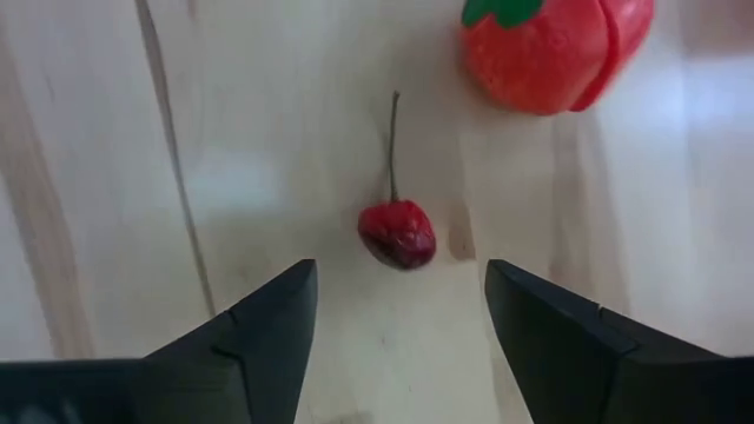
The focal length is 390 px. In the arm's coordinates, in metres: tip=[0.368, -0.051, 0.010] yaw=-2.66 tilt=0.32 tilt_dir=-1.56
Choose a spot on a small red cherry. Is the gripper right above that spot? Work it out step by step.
Small red cherry: pixel (396, 233)
Spot straight below the gripper: (409, 272)
Offset right in the picture ≈ -0.004 m
Offset up in the picture ≈ 0.012 m
Picture right, in the arm's axes = (cos(yaw), sin(yaw)) = (cos(-2.66), sin(-2.66)) = (-0.886, -0.463)
Picture up, in the arm's axes = (-sin(yaw), cos(yaw)) = (0.463, -0.886)
Move = offset right · picture right + offset up · picture up = -0.004 · (-0.886, -0.463) + 0.012 · (0.463, -0.886) = (0.009, -0.009) m
Target = tip + move = (0.368, -0.051) + (0.009, -0.009) = (0.377, -0.060) m
Length of the move = √(0.009² + (-0.009)²) = 0.013 m
Lined up (within 0.02 m)? 0.013 < 0.02, so yes
